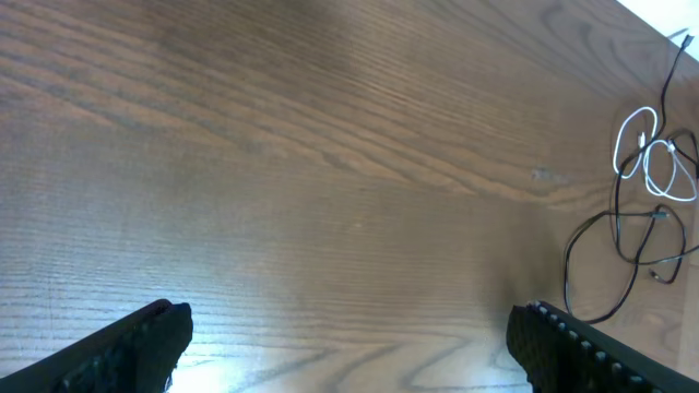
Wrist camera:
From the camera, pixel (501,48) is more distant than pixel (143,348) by 36 cm.
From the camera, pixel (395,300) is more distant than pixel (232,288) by 8 cm.
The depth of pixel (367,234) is 37 cm.
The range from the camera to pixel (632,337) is 64 cm.
